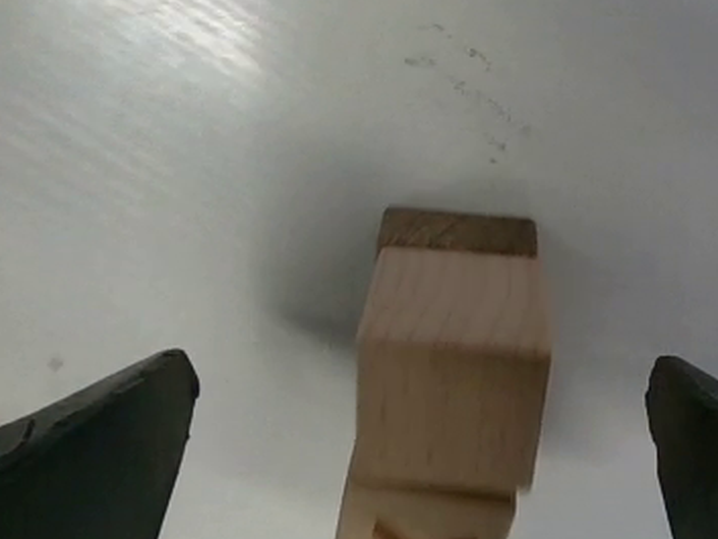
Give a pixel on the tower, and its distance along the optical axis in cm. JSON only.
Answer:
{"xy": [450, 369], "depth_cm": 12.1}

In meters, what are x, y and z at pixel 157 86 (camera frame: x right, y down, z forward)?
(-0.037, -0.034, 0.153)

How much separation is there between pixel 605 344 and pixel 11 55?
5.10 inches

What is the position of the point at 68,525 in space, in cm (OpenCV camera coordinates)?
(-3.8, 3.3, 10.8)

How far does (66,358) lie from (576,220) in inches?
4.68

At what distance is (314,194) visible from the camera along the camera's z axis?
0.523ft

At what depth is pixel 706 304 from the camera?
0.158m

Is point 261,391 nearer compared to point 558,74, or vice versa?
point 558,74

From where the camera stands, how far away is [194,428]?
0.195 metres

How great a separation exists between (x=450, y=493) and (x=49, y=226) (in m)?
0.100

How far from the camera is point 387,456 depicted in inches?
5.18

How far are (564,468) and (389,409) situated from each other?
0.252ft

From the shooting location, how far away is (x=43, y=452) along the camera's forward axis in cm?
10.2

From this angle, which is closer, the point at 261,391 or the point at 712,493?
the point at 712,493

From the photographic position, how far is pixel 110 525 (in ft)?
0.396

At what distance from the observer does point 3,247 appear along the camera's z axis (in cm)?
17.7

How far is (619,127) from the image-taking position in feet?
0.469

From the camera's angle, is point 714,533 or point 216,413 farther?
point 216,413
